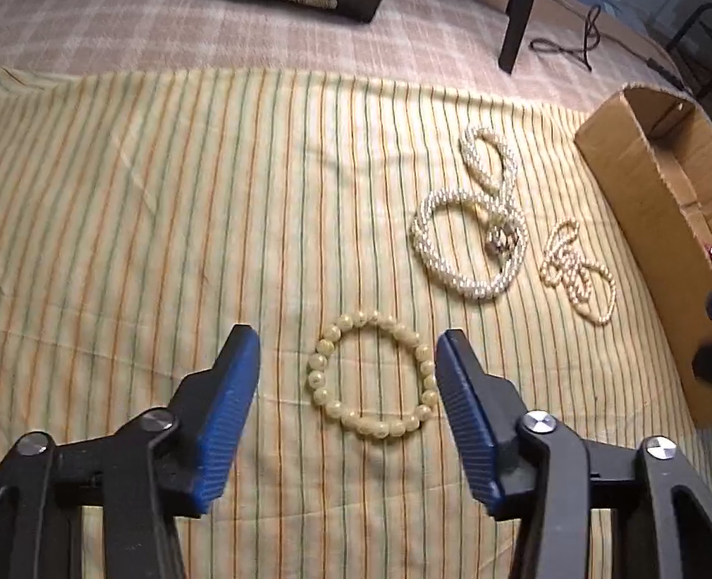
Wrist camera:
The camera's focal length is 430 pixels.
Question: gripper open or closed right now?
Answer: Open

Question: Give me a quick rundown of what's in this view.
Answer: A gripper with blue pads on its fingers is over a striped cloth, with a ring of pale yellow-green beads between the fingers. Pearl-like bead strands lie farther back and to the right, and a brown cardboard box sits at the right edge. A dark cable is visible in the background at the top right.

Question: Let me know whether the cardboard box at pixel (653, 206) is farther from the camera than 0.5 m.
Answer: Nope

